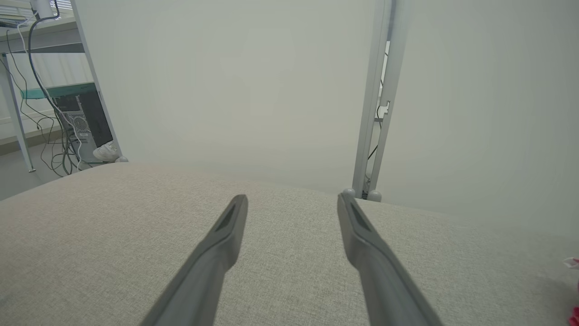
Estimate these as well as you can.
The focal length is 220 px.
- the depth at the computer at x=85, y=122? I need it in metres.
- Close to 1.153 metres.
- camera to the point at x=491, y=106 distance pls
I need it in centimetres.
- The camera is 48.6 centimetres from the point at x=491, y=106.
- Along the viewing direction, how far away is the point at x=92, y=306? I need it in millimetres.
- The point at x=92, y=306 sits about 199 millimetres away.
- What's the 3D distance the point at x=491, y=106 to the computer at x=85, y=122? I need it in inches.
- Straight line: 66.3 inches.
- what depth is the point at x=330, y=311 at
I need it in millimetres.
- That's 196 millimetres.
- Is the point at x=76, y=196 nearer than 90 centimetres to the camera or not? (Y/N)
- Y.
